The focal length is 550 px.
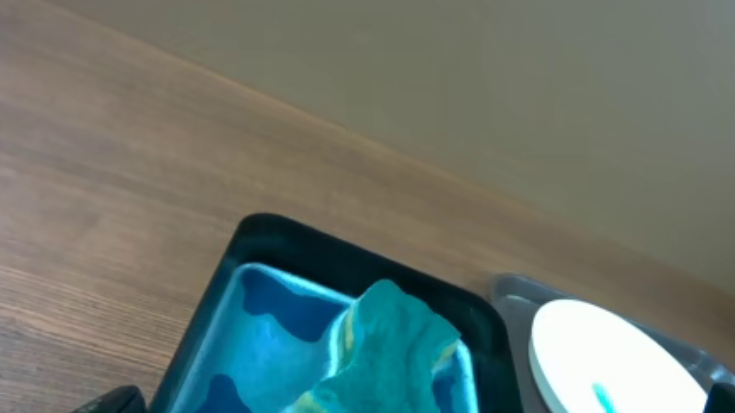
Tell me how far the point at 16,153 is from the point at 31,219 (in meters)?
0.064

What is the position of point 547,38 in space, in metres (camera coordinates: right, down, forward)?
(0.189, -0.177, 0.563)

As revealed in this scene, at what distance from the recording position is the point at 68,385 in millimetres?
256

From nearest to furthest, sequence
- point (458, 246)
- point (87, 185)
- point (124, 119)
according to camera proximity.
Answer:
point (87, 185), point (124, 119), point (458, 246)

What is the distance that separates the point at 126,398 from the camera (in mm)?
92

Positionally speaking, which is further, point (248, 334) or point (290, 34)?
point (290, 34)

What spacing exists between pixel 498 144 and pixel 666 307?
273mm

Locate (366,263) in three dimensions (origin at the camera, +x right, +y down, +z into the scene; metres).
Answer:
(0.000, 0.038, 0.367)

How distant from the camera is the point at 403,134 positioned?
2.050 ft

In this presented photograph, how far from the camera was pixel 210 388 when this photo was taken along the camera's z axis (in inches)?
11.01

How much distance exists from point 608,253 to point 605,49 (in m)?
0.247

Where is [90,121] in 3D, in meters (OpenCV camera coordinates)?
(-0.202, -0.062, 0.428)

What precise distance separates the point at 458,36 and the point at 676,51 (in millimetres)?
241

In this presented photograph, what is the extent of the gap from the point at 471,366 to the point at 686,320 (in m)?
0.386

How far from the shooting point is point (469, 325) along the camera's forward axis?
14.44 inches

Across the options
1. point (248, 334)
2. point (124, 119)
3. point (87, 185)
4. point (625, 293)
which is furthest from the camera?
point (625, 293)

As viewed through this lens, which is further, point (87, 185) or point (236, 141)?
point (236, 141)

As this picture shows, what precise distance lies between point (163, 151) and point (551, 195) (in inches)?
17.54

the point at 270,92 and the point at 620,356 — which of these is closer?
the point at 620,356

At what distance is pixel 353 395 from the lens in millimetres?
285

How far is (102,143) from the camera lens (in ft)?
1.354

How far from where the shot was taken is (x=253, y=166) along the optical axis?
471 mm

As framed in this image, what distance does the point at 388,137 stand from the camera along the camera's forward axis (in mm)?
627
